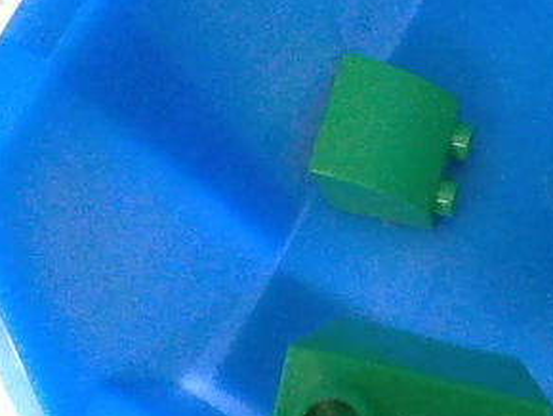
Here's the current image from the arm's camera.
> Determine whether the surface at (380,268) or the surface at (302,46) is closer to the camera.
surface at (302,46)
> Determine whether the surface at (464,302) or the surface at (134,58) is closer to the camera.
surface at (134,58)
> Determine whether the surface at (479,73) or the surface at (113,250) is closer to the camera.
surface at (113,250)
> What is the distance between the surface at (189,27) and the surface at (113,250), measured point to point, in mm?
43
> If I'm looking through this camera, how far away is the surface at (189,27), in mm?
134
